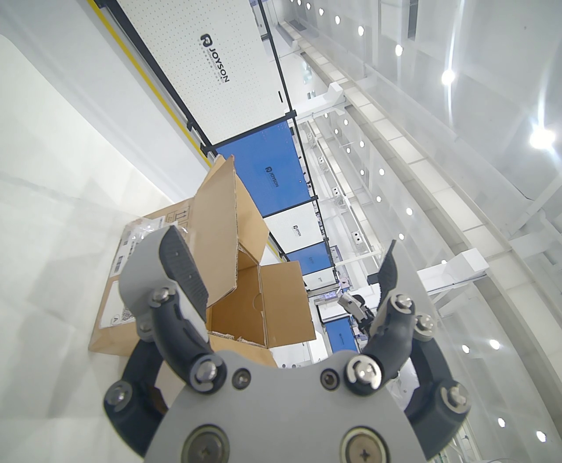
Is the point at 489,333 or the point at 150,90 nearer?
the point at 150,90

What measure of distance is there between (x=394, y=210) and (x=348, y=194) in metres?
1.807

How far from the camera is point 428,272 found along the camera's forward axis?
17.167ft

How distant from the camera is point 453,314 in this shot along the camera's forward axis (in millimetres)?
5884

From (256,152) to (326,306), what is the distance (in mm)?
4866

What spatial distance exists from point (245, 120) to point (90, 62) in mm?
1340

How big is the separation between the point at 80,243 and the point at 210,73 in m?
2.204

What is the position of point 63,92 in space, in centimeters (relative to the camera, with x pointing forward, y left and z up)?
(98.8, 117.0, 73.2)

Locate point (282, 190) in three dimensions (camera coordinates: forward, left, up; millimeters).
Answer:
(3111, 57, 607)

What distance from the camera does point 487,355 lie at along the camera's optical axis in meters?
4.980

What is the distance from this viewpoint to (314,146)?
26.815 feet

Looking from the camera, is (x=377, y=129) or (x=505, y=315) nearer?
(x=505, y=315)

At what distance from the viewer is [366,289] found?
5802mm

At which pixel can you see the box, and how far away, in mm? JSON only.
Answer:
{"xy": [246, 280], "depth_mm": 610}

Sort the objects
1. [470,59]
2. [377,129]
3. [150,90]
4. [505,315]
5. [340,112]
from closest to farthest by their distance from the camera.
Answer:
1. [150,90]
2. [470,59]
3. [505,315]
4. [377,129]
5. [340,112]

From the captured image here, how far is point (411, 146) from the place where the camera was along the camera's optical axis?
6.124 metres

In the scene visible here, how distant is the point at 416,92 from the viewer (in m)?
5.533

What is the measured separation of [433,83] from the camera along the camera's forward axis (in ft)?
16.402
